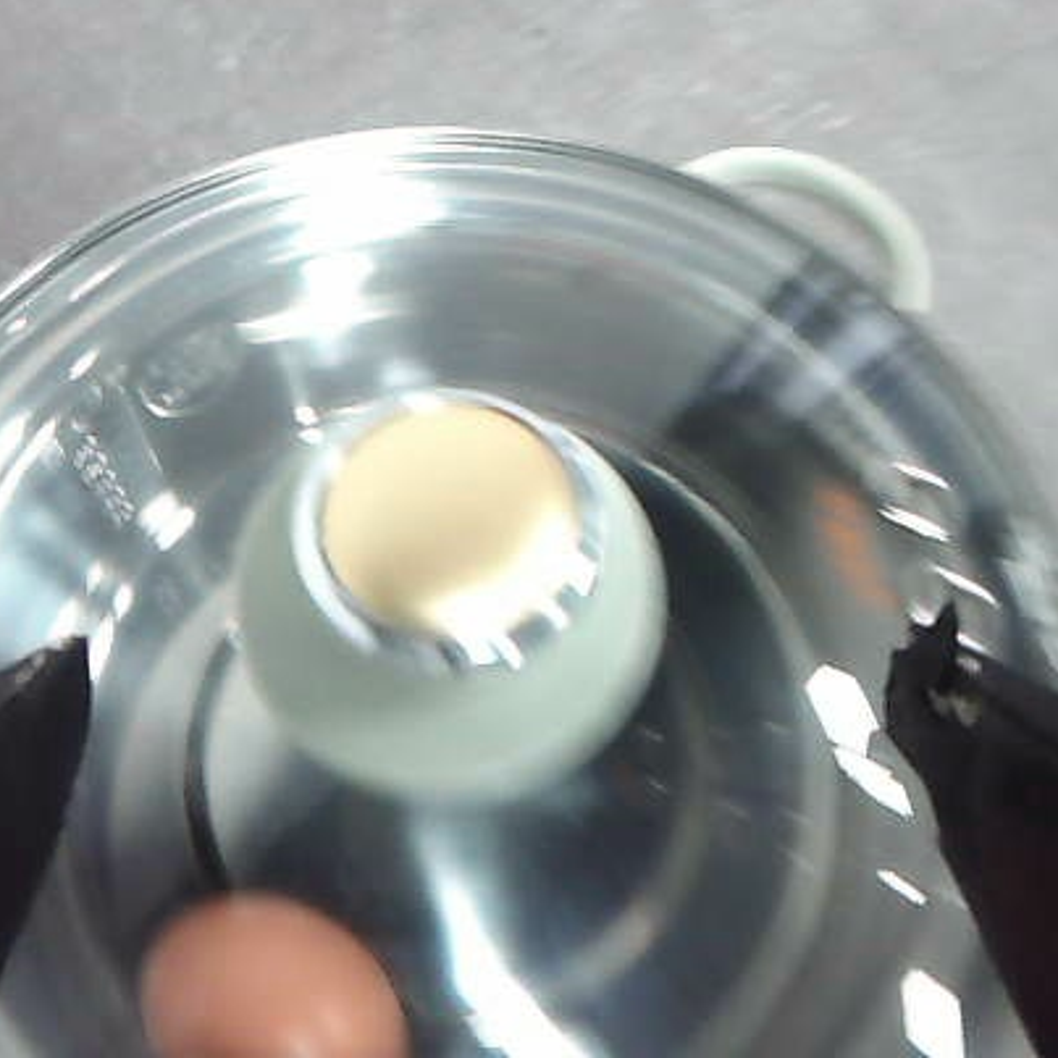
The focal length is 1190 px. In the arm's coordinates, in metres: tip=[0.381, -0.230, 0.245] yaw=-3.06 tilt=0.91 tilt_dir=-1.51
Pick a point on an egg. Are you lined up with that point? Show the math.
Egg: pixel (271, 988)
Spot straight below the gripper: (485, 936)
Gap right in the image ≈ -0.044 m
Gap up in the image ≈ -0.015 m
Image right, in the arm's axes = (cos(yaw), sin(yaw)) = (cos(-3.06), sin(-3.06)) = (-0.997, -0.082)
Image up, in the arm's axes = (-sin(yaw), cos(yaw)) = (0.082, -0.997)
Move = gap right × image right + gap up × image up = -0.044 × (-0.997, -0.082) + (-0.015) × (0.082, -0.997) = (0.043, 0.019) m
Target = tip + move = (0.381, -0.230) + (0.043, 0.019) = (0.424, -0.211) m
Distance to move = √(0.043² + 0.019²) = 0.047 m
Lined up (within 0.02 m)? 0.047 ≥ 0.02, so no
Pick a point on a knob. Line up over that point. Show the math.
Knob: pixel (447, 615)
Spot straight below the gripper: (485, 936)
Gap right in the image ≈ -0.007 m
Gap up in the image ≈ 0.023 m
Image right, in the arm's axes = (cos(yaw), sin(yaw)) = (cos(-3.06), sin(-3.06)) = (-0.997, -0.082)
Image up, in the arm's axes = (-sin(yaw), cos(yaw)) = (0.082, -0.997)
Move = gap right × image right + gap up × image up = -0.007 × (-0.997, -0.082) + 0.023 × (0.082, -0.997) = (0.009, -0.022) m
Target = tip + move = (0.381, -0.230) + (0.009, -0.022) = (0.390, -0.252) m
Distance to move = √(0.009² + (-0.022)²) = 0.024 m
Lined up before moving (within 0.02 m)? 0.024 ≥ 0.02, so no
